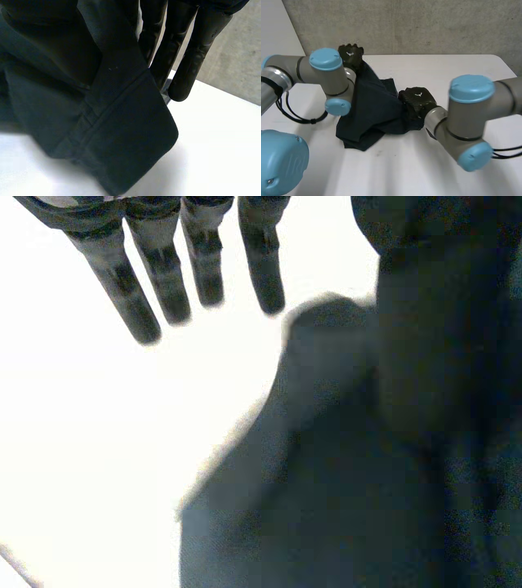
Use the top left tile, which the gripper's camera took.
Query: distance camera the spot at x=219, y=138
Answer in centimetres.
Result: 28.5 centimetres
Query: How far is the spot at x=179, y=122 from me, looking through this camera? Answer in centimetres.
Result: 30.7 centimetres
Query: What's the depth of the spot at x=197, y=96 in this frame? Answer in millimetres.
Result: 461 millimetres
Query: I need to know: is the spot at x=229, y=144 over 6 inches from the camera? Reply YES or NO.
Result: YES
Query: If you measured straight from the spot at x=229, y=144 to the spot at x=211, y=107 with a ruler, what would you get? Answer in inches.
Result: 5.9 inches
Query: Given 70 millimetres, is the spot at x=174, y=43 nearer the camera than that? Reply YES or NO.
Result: NO
